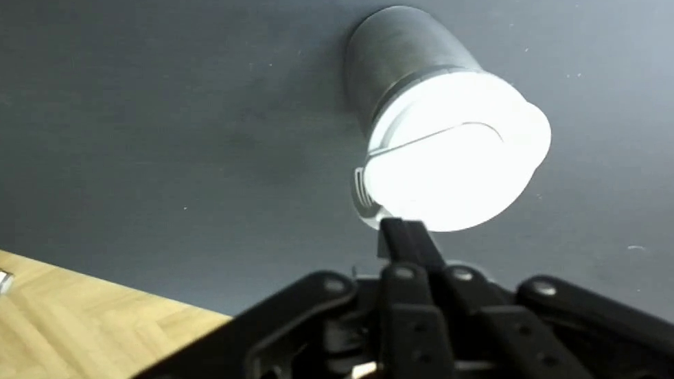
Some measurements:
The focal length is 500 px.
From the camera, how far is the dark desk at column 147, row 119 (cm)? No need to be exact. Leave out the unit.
49

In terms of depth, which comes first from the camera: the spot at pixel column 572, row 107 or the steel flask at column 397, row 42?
steel flask at column 397, row 42

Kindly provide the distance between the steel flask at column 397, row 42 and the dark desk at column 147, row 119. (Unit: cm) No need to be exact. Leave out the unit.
28

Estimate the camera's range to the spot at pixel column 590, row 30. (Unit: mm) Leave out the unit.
466

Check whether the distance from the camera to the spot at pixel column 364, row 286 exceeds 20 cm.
No

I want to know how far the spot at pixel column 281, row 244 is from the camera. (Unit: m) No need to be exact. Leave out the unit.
0.56

